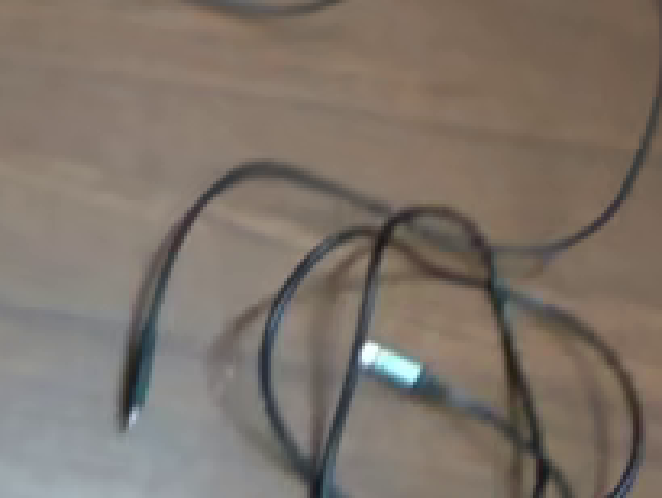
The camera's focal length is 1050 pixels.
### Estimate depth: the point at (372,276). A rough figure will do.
It's roughly 20 in from the lens.

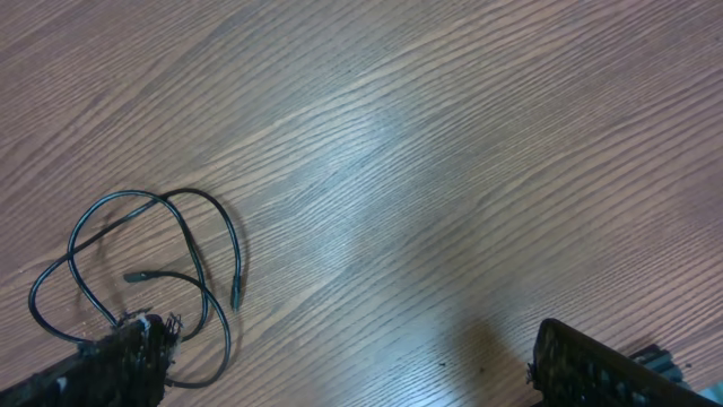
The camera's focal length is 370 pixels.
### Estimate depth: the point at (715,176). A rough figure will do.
It's roughly 14 in from the lens.

